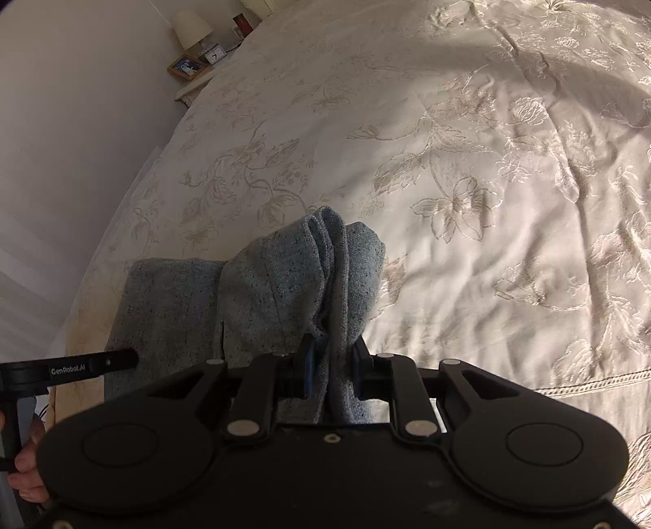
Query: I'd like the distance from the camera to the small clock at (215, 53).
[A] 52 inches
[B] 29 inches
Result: A
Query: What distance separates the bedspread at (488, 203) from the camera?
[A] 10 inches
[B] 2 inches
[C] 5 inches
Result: A
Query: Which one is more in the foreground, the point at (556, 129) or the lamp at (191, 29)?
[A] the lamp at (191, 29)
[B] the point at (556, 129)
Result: B
